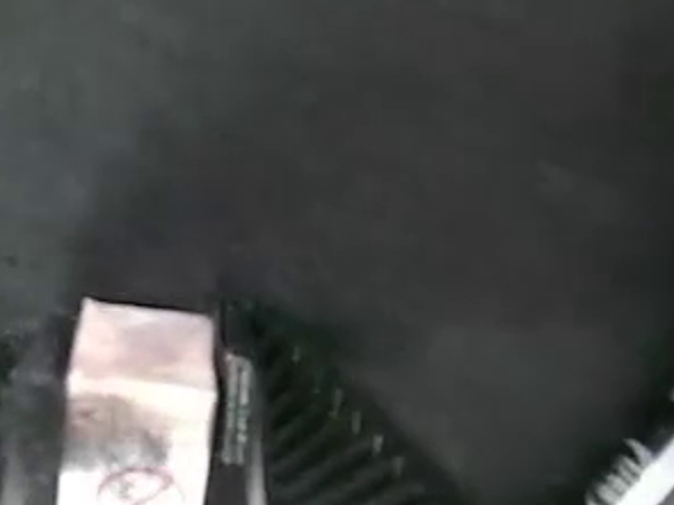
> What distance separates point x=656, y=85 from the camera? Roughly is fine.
11 centimetres
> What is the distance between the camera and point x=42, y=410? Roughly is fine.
11 centimetres
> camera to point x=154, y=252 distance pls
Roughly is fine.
12 centimetres
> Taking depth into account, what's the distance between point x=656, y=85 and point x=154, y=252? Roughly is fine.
6 centimetres
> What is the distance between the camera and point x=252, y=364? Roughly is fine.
11 centimetres
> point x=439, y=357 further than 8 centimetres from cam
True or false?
true
